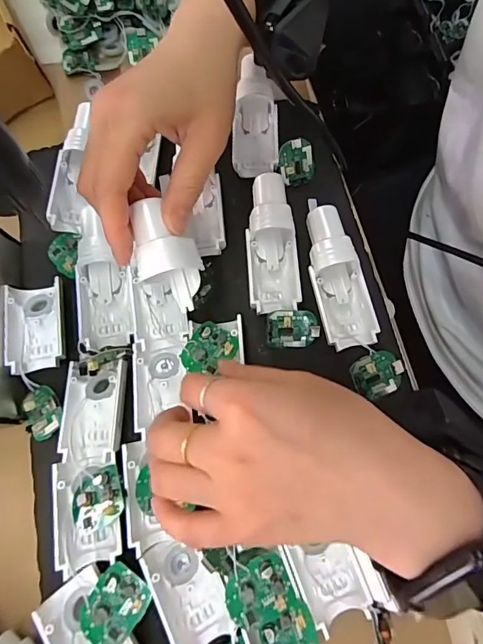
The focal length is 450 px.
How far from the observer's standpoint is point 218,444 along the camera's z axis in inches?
8.18

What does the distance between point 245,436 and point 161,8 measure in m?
0.375

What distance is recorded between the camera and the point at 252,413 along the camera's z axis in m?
0.204

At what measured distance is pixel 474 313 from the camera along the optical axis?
357mm

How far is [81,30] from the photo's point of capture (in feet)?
1.190

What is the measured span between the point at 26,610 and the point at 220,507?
0.524ft

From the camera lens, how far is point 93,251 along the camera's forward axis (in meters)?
0.292

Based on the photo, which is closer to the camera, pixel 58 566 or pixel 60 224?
pixel 58 566

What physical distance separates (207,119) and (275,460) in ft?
0.543

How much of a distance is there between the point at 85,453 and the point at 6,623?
0.310 ft

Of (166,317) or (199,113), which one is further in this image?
(166,317)

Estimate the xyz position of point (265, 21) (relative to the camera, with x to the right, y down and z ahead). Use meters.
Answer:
(0.015, -0.185, 0.249)

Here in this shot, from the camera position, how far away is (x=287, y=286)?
30.6cm

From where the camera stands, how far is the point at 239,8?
166 mm

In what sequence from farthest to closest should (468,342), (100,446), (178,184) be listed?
(468,342)
(100,446)
(178,184)

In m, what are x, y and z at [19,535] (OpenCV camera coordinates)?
(-0.135, 0.126, 0.315)

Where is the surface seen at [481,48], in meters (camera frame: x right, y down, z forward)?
(0.158, -0.180, 0.260)

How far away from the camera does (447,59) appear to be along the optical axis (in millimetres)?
578

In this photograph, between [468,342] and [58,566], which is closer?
[58,566]

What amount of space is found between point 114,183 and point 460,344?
324 mm

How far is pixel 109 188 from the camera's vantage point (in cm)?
21.7

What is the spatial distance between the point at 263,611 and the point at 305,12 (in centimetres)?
34.3

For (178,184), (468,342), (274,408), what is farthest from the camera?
(468,342)
